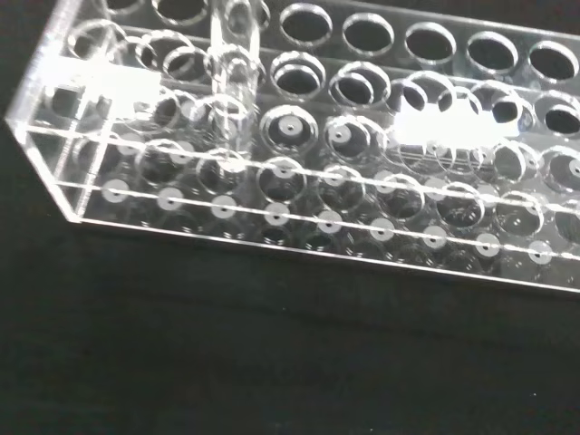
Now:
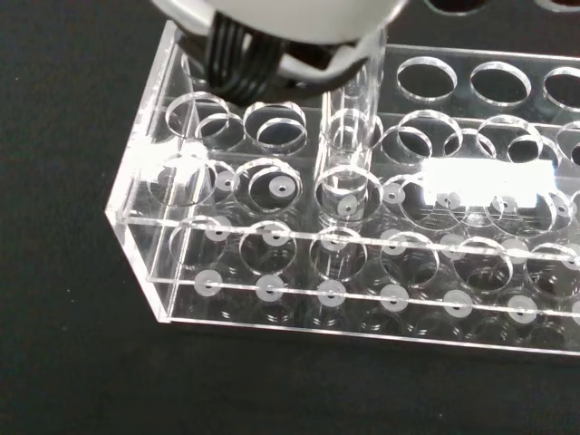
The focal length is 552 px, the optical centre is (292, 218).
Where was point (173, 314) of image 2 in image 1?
[84, 216]
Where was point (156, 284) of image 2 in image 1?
[62, 187]
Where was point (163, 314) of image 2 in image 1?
[72, 214]
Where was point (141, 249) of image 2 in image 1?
[44, 155]
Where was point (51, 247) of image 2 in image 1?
out of view
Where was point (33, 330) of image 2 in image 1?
out of view
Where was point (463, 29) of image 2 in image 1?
out of view
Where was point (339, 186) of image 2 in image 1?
[222, 115]
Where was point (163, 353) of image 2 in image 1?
[72, 248]
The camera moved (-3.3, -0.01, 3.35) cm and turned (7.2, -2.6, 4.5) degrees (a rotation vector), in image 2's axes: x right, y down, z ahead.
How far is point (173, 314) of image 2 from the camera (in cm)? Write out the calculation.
In image 1: (84, 216)
Lens distortion: small
Without the rotation = (84, 216) rotated by (-7.2, 2.6, -4.5) degrees = (114, 300)
Disparity in x = 114 - 173 = -59 px
Pixels from centre = 114 - 292 = -178 px
Depth = (focal length * move right - pixels from centre * move ahead) / disparity = (552 * (-3.3) - (-178) * 3.35) / (-59) = (-1821.6 - (-596.3)) / (-59) = -1225.3 / (-59) = 20.8 cm
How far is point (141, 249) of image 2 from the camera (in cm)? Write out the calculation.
In image 1: (44, 155)
Lens distortion: small
Without the rotation = (44, 155) rotated by (-7.2, 2.6, -4.5) degrees = (73, 243)
Disparity in x = 73 - 141 = -68 px
Pixels from centre = 73 - 292 = -219 px
Depth = (focal length * move right - pixels from centre * move ahead) / disparity = (552 * (-3.3) - (-219) * 3.35) / (-68) = (-1821.6 - (-733.65)) / (-68) = -1087.95 / (-68) = 16.0 cm
